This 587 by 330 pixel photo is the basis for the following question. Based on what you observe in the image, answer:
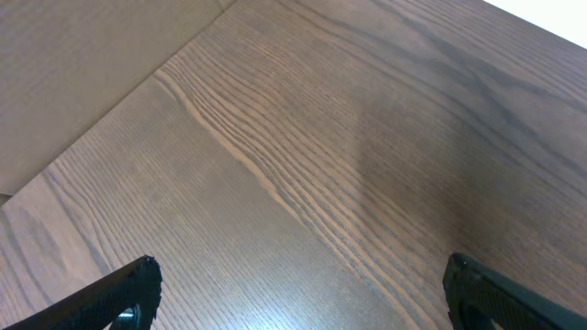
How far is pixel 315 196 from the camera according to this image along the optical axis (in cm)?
31.5

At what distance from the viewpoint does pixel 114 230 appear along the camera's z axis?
0.34 meters

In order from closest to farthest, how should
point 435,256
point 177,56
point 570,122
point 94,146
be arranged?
point 435,256 → point 570,122 → point 94,146 → point 177,56

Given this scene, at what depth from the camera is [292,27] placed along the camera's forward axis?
0.40 metres

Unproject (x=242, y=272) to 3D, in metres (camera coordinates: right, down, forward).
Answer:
(-0.054, 0.108, 0.300)

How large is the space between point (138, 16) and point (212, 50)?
9.3 cm

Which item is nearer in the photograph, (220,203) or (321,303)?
(321,303)

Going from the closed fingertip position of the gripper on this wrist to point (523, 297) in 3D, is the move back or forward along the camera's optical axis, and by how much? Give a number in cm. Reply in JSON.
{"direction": "back", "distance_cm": 3.1}

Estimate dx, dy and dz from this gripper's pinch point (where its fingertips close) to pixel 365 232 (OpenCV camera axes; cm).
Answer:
(7.0, 3.3, 20.0)

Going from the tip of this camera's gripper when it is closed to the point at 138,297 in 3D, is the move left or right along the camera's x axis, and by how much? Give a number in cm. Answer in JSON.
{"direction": "left", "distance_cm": 4.6}

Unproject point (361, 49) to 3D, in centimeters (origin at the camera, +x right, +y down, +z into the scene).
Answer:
(8.2, -14.4, 36.9)

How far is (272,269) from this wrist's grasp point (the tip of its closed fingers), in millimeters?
214

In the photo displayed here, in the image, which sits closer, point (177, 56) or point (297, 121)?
point (297, 121)

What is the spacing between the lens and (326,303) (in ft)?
0.91

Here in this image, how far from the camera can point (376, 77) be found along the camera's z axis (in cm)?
35.3

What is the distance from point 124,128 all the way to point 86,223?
124 mm

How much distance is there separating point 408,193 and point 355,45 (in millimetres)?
197

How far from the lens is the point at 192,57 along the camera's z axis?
409mm

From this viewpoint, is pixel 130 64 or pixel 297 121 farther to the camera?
pixel 130 64

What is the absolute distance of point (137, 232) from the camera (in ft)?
1.09

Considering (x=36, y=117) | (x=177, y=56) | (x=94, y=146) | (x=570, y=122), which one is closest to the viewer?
(x=570, y=122)

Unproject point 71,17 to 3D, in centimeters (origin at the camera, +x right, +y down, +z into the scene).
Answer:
(-23.8, -15.6, 31.2)

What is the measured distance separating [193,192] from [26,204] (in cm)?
22.5

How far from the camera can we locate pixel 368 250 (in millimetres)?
289

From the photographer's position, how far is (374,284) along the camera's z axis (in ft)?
0.91

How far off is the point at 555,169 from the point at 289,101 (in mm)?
282

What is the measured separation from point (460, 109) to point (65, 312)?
358mm
